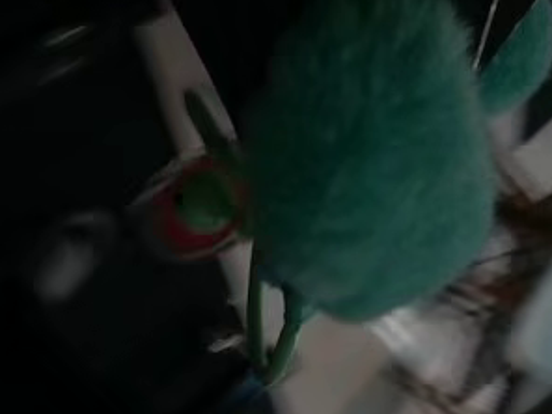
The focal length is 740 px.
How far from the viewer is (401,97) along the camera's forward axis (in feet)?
0.232

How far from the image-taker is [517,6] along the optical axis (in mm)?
69

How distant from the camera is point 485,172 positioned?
3.00 inches

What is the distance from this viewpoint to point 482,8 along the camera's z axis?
6.9 cm

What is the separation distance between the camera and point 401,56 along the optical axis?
0.070 m

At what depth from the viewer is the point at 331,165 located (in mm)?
73

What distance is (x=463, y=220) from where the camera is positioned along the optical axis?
0.245 ft

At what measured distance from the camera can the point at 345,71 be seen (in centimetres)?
7.1

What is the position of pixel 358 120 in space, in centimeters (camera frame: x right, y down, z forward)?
(0.8, -0.8, 7.1)

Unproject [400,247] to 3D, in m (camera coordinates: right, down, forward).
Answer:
(0.013, 0.004, 0.076)

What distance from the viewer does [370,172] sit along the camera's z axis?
73mm

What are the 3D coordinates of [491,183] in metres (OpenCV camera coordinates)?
(0.022, -0.002, 0.076)
